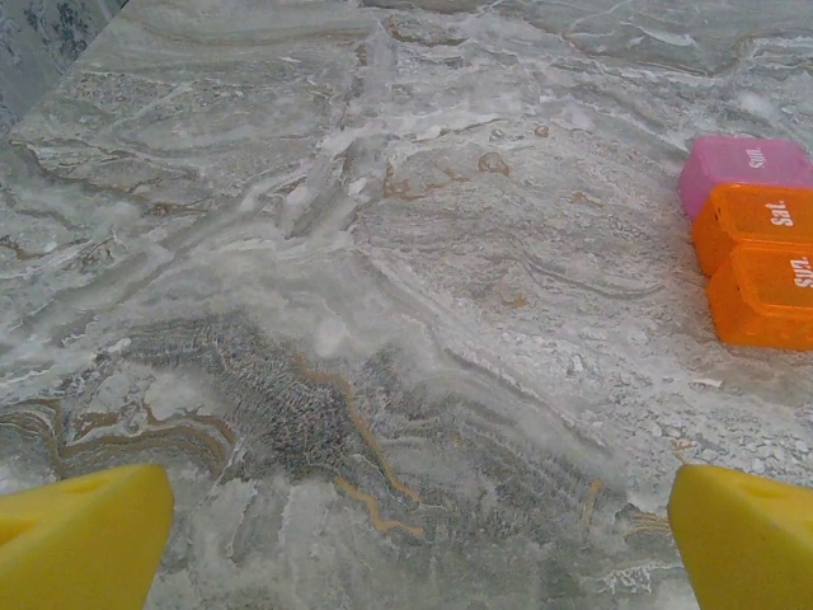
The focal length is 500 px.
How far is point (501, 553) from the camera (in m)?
0.132
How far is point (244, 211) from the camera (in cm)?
20.8
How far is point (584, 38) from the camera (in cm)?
28.5
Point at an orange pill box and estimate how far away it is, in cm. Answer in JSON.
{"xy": [760, 289], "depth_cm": 15.5}
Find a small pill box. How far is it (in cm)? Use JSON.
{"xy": [720, 159], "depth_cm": 18.8}
